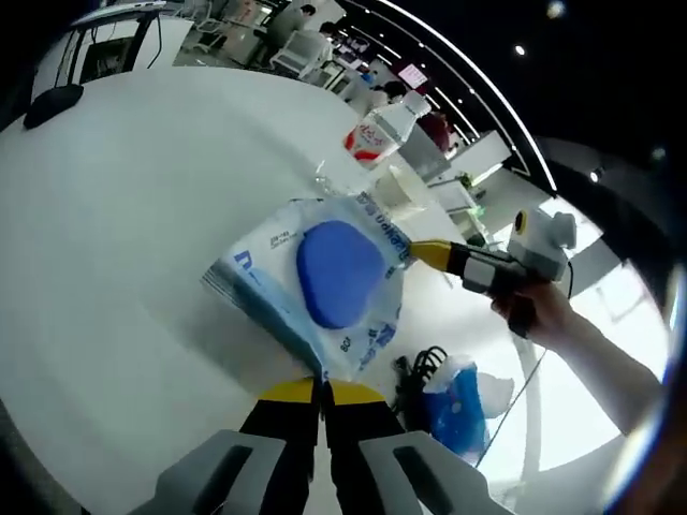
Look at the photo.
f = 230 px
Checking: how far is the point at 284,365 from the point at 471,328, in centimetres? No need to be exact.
Best guess: 35 centimetres.
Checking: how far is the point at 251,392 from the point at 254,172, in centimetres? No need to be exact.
Best guess: 19 centimetres.
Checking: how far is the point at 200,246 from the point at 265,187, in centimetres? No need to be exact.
Best guess: 9 centimetres.
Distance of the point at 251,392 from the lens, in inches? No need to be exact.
Close to 5 inches.
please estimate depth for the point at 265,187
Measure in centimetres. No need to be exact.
The point at 265,187 sits about 20 centimetres away.
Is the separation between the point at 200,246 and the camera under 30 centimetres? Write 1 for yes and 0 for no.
1
